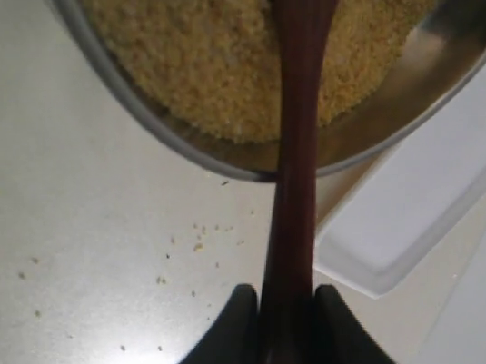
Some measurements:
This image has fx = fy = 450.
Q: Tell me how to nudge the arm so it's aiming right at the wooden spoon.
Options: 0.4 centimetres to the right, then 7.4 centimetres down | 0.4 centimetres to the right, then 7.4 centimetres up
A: 0.4 centimetres to the right, then 7.4 centimetres up
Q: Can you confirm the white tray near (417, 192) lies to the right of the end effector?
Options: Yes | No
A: Yes
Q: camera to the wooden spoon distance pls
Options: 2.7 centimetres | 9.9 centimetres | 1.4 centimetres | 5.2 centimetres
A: 9.9 centimetres
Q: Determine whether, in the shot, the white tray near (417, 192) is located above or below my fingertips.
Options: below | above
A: above
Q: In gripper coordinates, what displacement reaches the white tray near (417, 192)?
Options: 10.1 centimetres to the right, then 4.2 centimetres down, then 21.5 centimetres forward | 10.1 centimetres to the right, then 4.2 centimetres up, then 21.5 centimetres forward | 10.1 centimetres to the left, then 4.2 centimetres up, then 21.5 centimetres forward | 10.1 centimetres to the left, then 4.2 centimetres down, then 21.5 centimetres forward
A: 10.1 centimetres to the right, then 4.2 centimetres down, then 21.5 centimetres forward
